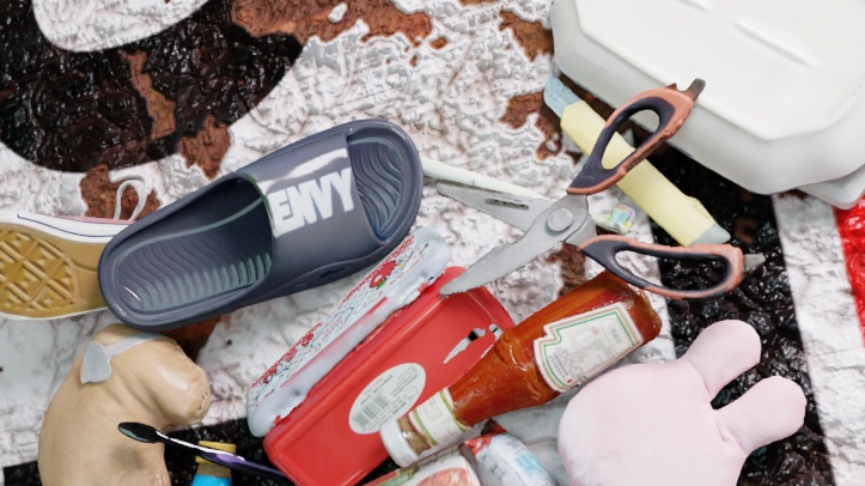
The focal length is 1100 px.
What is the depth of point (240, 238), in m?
0.776
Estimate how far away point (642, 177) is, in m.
0.767
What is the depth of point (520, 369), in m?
0.732
